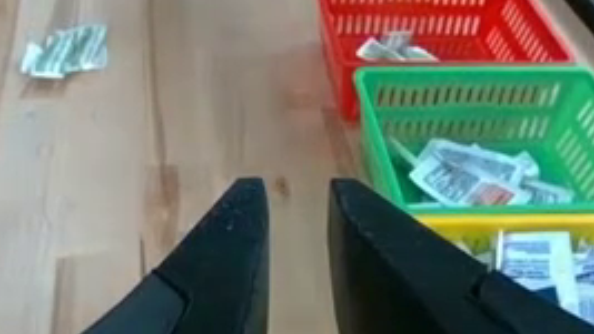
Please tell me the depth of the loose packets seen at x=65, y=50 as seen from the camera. Close to 0.496 meters.
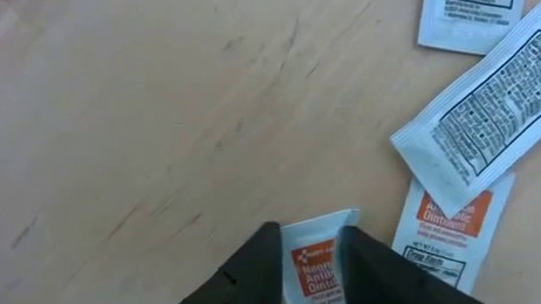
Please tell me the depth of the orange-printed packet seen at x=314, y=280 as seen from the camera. Close to 0.110 meters.
